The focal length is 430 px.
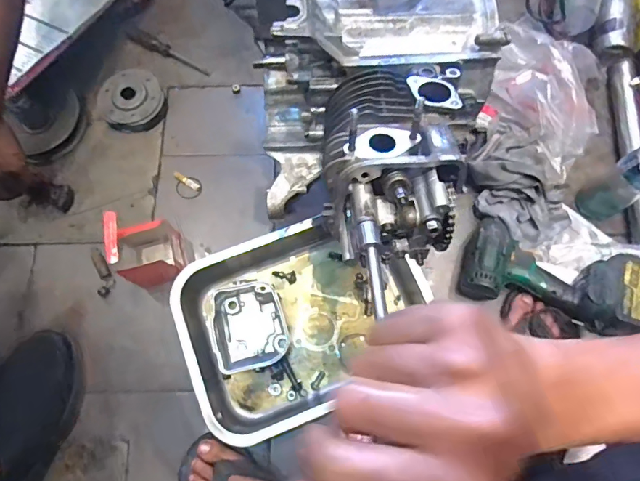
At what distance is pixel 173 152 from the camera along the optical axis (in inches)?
30.55

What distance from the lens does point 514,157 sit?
694mm

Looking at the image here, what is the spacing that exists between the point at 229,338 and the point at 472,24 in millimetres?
516

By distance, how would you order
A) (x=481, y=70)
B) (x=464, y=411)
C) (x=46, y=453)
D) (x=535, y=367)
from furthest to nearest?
(x=46, y=453) > (x=481, y=70) > (x=535, y=367) > (x=464, y=411)

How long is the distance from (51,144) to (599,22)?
100.0 cm

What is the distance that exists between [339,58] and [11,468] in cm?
63.4

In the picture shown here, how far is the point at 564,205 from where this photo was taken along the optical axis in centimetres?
72.6

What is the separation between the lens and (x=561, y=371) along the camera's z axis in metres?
0.196

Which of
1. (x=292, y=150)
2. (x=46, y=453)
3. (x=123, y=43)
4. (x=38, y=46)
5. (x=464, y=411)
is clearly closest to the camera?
(x=464, y=411)

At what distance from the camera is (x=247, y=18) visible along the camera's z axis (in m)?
0.516

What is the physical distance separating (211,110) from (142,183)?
0.607 ft

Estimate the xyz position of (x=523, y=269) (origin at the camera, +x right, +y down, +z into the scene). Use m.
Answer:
(0.303, 0.043, 0.643)

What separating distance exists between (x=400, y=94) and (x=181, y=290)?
40.9 cm

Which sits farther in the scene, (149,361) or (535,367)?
(149,361)

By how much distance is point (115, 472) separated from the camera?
587 millimetres

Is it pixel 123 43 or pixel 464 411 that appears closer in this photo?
pixel 464 411

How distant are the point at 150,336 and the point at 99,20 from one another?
0.573 meters

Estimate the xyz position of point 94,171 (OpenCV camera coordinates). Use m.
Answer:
(-0.380, -0.116, 0.729)

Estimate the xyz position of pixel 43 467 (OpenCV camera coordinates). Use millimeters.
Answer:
(-379, 312, 594)

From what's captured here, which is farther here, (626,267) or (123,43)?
(123,43)

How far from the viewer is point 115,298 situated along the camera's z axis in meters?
0.672

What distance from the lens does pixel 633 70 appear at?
78.2 centimetres

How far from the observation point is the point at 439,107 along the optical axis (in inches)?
14.33
